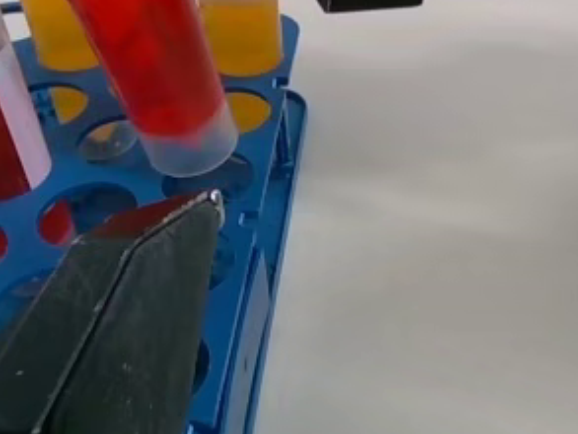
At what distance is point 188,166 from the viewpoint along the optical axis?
0.752 feet

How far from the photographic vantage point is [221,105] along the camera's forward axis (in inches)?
8.86

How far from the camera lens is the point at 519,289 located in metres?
0.255

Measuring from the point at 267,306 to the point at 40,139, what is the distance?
3.24 inches

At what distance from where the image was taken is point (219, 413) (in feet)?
0.615

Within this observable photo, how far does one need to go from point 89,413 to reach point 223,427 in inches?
4.84

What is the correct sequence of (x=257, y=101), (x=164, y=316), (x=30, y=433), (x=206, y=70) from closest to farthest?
(x=30, y=433)
(x=164, y=316)
(x=206, y=70)
(x=257, y=101)

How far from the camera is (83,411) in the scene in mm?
67

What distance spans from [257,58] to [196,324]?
7.55 inches

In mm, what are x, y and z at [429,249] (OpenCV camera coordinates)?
(49, 11, 272)

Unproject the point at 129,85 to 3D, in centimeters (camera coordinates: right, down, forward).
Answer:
(-4.0, -3.4, 20.6)

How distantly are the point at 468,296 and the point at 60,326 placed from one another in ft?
0.660

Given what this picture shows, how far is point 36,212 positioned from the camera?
23.4 centimetres

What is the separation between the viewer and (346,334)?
248mm

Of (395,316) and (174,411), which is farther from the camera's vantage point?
(395,316)

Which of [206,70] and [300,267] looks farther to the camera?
[300,267]

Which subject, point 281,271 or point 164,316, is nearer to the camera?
point 164,316

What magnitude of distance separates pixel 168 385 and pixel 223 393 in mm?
109

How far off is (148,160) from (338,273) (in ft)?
0.237

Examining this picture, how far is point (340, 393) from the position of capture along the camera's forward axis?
0.763 ft

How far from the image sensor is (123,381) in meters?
0.075

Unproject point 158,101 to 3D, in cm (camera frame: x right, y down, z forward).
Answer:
(-3.3, -3.0, 20.9)

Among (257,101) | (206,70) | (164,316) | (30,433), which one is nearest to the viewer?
(30,433)
